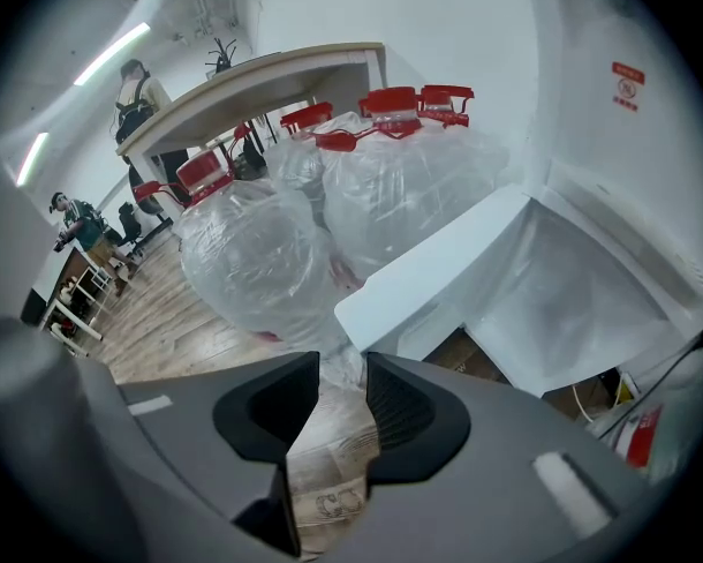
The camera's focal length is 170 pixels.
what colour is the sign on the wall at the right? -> red
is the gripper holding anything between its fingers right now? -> No, the gripper fingers are empty.
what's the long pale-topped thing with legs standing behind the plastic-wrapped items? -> It's a table.
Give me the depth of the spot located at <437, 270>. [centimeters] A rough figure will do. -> about 11 cm
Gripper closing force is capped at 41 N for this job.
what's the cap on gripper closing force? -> The closing force is capped at 41 N.
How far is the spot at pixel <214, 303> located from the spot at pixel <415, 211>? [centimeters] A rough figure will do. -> about 30 cm
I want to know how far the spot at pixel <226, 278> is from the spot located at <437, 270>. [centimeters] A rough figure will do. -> about 24 cm
